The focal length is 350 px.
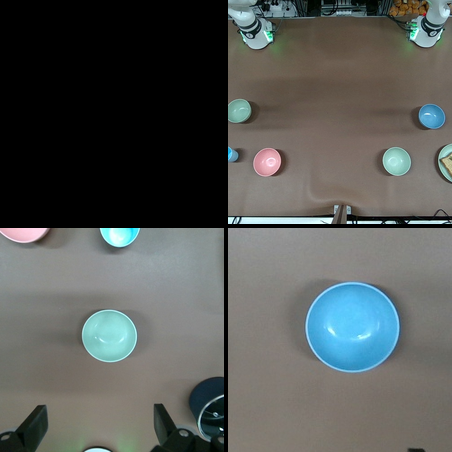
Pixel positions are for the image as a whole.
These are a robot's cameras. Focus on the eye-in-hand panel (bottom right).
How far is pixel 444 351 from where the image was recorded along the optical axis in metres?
0.569

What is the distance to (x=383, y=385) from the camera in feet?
1.927

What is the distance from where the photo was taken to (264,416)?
0.608 meters

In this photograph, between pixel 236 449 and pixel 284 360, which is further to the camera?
pixel 236 449

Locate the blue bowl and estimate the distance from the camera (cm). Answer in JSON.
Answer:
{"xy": [352, 327], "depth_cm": 55.4}

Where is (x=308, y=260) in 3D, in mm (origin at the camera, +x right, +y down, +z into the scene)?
(-49, -122, 534)

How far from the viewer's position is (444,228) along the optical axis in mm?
517

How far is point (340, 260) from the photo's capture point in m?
0.534

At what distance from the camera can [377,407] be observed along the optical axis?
0.598 m

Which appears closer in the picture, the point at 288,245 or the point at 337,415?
the point at 288,245

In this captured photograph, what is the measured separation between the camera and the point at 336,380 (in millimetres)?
587

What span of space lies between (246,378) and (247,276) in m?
0.174

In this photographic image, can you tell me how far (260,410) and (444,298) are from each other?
0.358m

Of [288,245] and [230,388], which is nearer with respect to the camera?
[288,245]

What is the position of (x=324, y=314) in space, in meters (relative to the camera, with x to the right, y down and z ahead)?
(-0.024, -0.039, 0.539)

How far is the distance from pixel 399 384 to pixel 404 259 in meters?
0.204

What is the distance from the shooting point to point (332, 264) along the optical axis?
0.535m

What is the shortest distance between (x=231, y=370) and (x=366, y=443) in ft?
0.873
